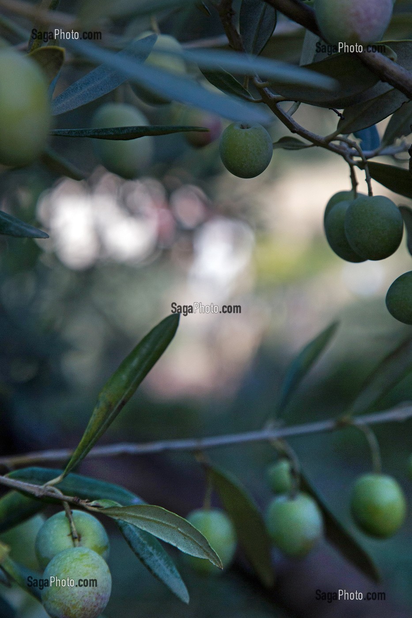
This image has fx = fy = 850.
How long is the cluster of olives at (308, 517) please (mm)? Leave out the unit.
50
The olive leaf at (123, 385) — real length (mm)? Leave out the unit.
56
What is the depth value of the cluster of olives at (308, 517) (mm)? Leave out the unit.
305
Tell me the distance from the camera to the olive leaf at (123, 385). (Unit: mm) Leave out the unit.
238
